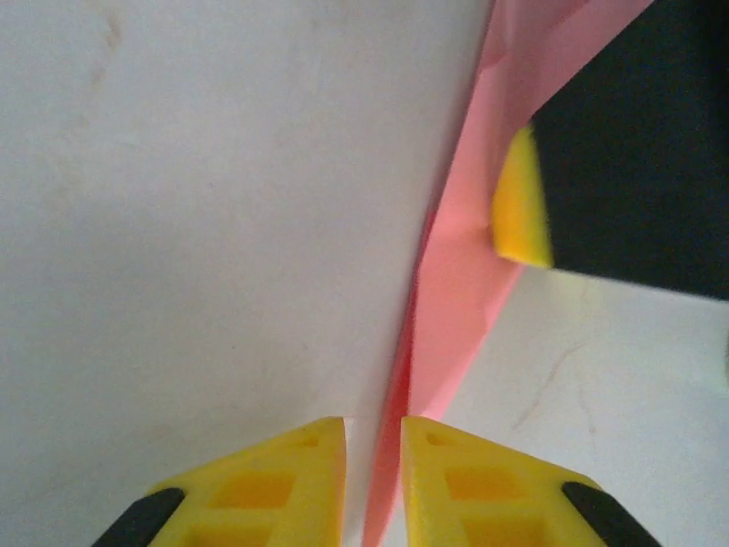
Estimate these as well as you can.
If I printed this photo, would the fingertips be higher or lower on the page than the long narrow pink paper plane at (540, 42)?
Lower
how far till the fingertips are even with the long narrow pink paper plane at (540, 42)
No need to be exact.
10 cm
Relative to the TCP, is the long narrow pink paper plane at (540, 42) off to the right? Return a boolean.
True
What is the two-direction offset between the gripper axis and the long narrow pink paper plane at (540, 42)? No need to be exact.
6 cm to the right; 8 cm up
